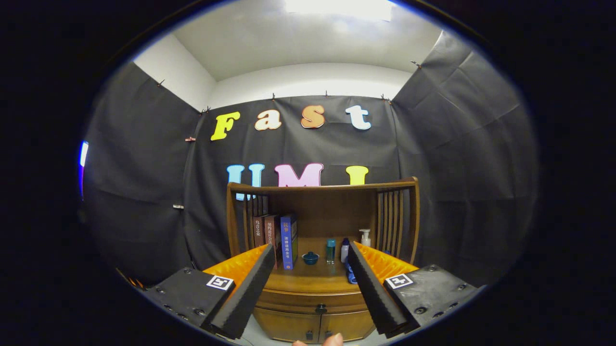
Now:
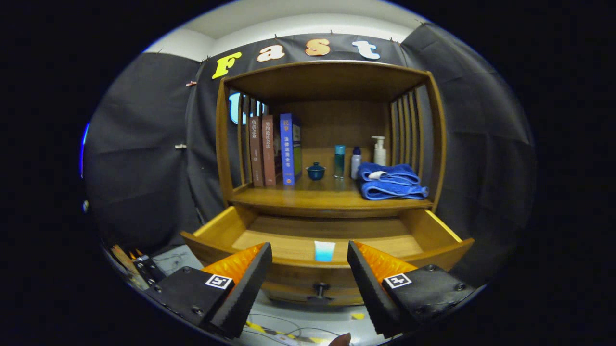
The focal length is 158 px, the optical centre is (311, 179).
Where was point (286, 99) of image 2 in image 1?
[284, 194]
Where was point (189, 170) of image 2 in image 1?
[186, 230]
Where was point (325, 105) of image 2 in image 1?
[319, 198]
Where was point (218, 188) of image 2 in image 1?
[215, 252]
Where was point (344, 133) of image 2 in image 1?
[335, 224]
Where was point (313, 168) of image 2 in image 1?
[308, 257]
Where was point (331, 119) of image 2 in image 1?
[324, 211]
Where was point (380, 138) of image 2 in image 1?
[366, 231]
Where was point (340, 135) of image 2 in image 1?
[332, 226]
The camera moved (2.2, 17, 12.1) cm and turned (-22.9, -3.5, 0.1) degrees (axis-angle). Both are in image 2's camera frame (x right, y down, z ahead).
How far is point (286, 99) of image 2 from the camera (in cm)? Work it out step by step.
Match in image 1: (284, 194)
Lens distortion: too large to triangulate
Depth ~ 57.8 cm
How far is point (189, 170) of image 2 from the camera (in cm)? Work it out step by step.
Match in image 1: (186, 230)
Lens distortion: too large to triangulate
Depth ~ 107.6 cm
